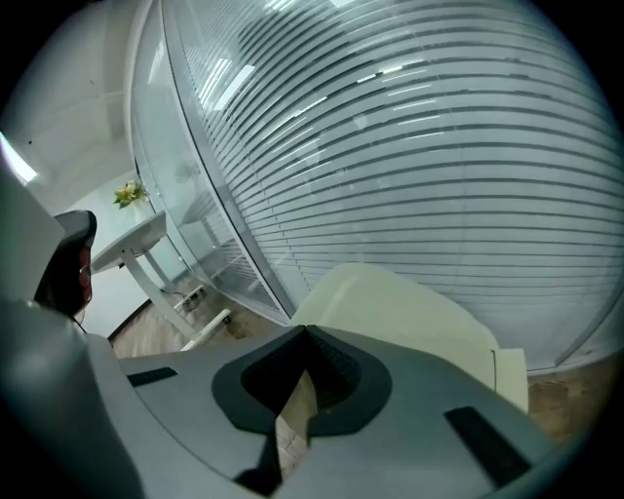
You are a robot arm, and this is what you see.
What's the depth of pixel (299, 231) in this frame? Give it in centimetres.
32.2cm.

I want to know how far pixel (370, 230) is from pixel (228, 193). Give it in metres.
They're about 0.389m apart.

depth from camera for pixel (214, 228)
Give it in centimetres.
The depth is 50.4cm.

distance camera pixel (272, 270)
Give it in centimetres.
Approximately 49.3cm.

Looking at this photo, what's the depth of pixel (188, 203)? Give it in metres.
0.511m from the camera.

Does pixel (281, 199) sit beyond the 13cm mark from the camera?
yep

